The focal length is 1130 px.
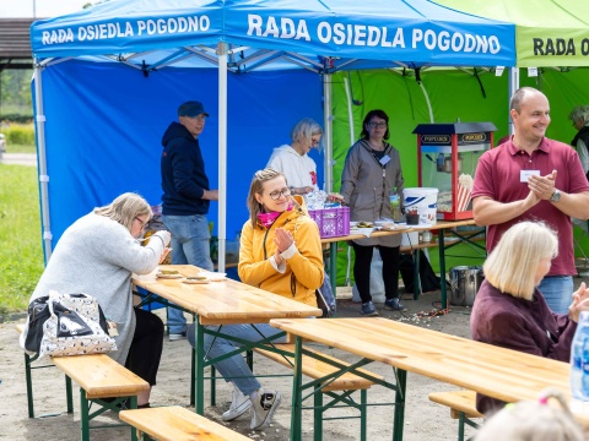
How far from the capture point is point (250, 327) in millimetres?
5996

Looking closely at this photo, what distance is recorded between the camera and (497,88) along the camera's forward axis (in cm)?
1188

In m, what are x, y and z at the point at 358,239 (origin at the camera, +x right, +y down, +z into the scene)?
(0.54, 0.16, 9.47)

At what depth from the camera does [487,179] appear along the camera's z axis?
18.9 ft

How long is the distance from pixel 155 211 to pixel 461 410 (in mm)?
4313

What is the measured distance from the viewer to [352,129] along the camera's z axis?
10844 millimetres

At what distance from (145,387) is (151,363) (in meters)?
1.26

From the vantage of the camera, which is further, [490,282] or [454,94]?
[454,94]

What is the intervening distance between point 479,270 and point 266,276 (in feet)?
13.9

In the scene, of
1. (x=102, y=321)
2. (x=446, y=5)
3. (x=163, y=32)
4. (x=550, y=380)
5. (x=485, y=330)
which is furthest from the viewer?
(x=446, y=5)

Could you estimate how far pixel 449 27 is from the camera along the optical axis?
27.7 feet

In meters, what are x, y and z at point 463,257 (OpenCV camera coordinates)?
(1.74, 0.39, 11.68)

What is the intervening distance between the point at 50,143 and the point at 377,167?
271 cm

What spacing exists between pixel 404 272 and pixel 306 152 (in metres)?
1.79

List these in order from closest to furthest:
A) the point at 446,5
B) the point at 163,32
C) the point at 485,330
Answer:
1. the point at 485,330
2. the point at 163,32
3. the point at 446,5

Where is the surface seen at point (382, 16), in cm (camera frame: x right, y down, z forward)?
(62, -144, 799)

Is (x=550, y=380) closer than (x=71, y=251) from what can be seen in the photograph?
Yes

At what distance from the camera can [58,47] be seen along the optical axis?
8273mm

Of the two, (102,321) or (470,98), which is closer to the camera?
(102,321)

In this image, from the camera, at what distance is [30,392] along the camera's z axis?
6395 mm

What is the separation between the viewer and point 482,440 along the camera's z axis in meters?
2.09

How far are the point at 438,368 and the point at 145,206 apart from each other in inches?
109

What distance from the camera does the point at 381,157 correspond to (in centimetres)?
962
